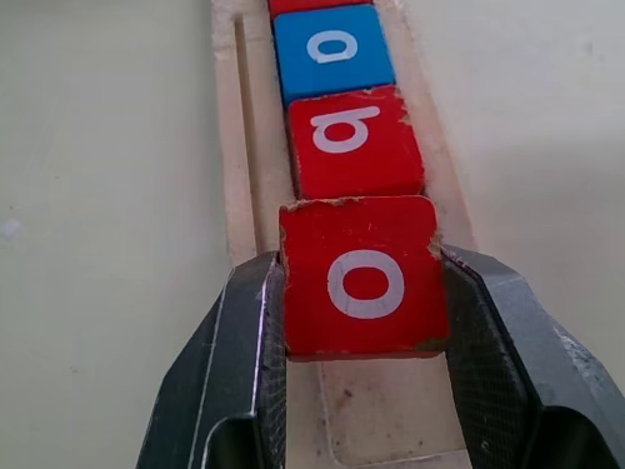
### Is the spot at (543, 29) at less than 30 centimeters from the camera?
Yes.

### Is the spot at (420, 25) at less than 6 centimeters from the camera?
No.

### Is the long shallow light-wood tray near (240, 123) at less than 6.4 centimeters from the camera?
No.

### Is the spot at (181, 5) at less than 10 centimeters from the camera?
No.

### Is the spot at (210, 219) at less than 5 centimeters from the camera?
No.

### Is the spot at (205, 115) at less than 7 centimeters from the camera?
No.

